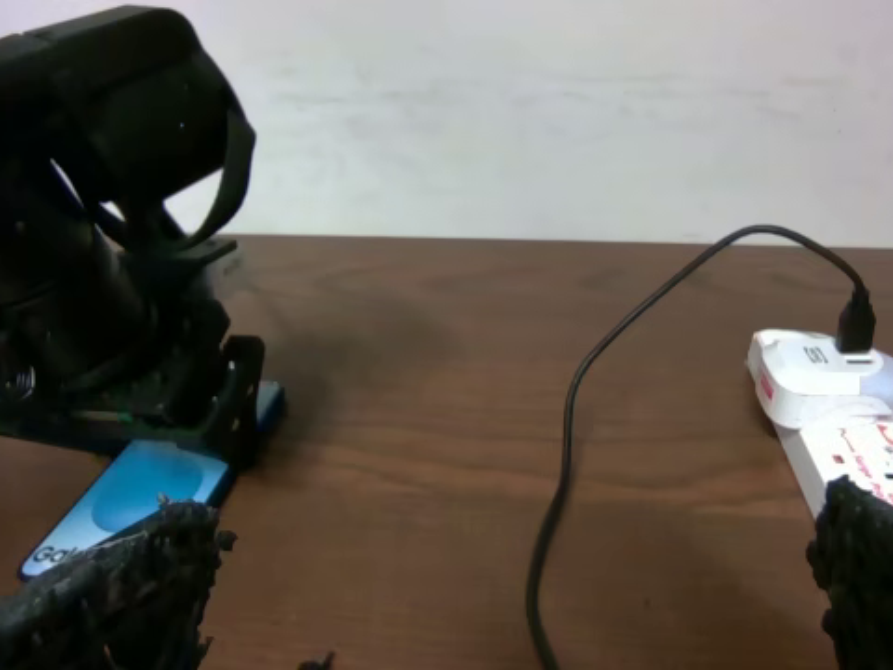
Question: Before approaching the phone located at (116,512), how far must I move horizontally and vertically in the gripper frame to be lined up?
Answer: 7.8 in left, 5.6 in down

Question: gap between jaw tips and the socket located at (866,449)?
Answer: 11.1 in

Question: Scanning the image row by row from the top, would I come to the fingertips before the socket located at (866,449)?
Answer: no

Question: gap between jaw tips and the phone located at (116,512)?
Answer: 11.7 in

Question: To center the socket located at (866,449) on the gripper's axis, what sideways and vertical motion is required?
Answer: 7.3 in right, 4.3 in down

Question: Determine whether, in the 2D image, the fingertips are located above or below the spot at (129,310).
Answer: below

